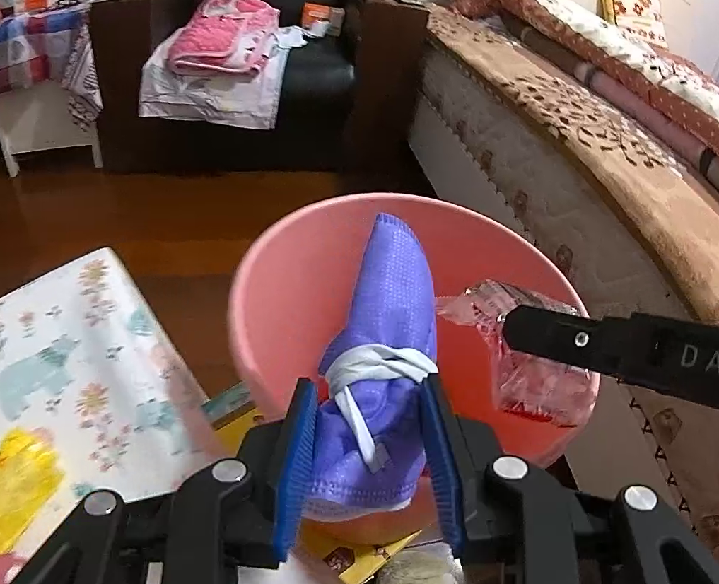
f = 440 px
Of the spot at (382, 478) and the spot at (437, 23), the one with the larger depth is the spot at (437, 23).
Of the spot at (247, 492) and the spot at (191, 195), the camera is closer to the spot at (247, 492).
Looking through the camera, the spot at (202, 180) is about one hundred twenty centimetres away.
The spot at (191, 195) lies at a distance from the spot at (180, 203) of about four centimetres.
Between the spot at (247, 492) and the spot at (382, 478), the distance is five centimetres.
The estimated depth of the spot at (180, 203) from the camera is one hundred twelve centimetres.
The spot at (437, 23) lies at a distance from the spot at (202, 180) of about eighty-four centimetres.
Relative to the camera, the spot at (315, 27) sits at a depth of one hundred sixteen centimetres.
